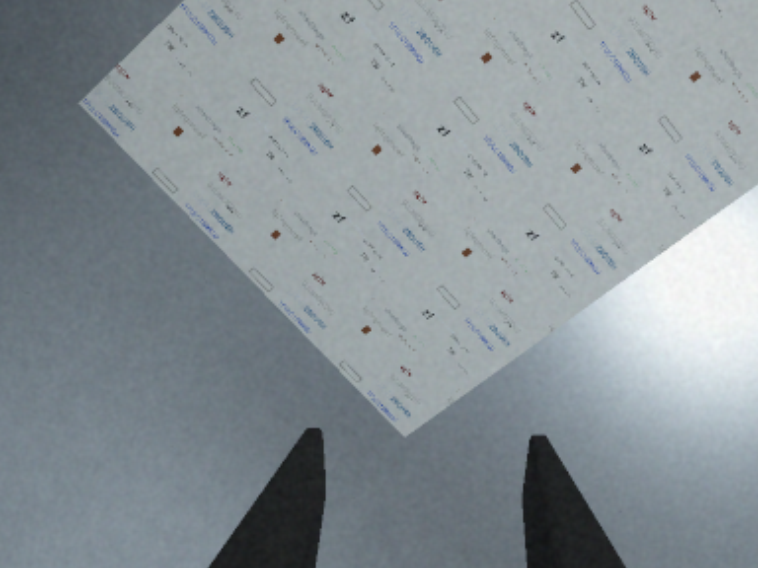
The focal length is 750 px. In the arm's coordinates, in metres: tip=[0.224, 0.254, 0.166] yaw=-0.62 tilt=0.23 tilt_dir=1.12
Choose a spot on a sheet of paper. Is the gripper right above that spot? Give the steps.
Sheet of paper: pixel (516, 77)
Spot straight below the gripper: (456, 156)
Error right in the picture ≈ 0.024 m
Error up in the picture ≈ 0.034 m
Picture right, in the arm's axes = (cos(yaw), sin(yaw)) = (cos(-0.62), sin(-0.62)) = (0.814, -0.581)
Picture up, in the arm's axes = (-sin(yaw), cos(yaw)) = (0.581, 0.814)
Move = error right × picture right + error up × picture up = 0.024 × (0.814, -0.581) + 0.034 × (0.581, 0.814) = (0.039, 0.014) m
Goal = tip + move = (0.224, 0.254) + (0.039, 0.014) = (0.263, 0.268) m
Distance to move = √(0.039² + 0.014²) = 0.041 m
Lined up (within 0.02 m)? 0.041 ≥ 0.02, so no
